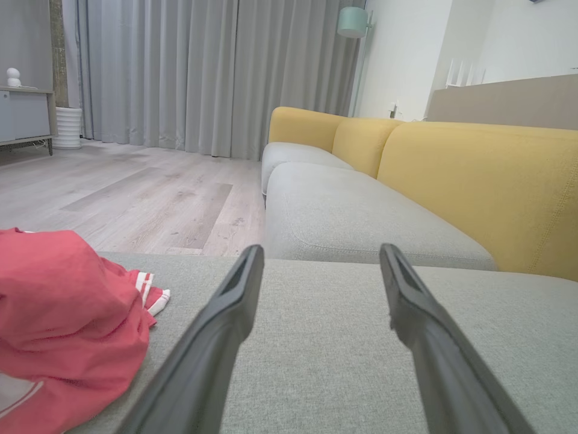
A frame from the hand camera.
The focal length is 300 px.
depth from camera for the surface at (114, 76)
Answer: About 328.2 cm.
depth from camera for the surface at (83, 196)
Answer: About 168.2 cm.
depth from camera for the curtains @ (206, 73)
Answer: About 333.0 cm.
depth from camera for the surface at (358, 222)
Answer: About 72.1 cm.
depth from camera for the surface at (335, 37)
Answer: About 332.6 cm.
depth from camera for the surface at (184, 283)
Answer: About 35.8 cm.
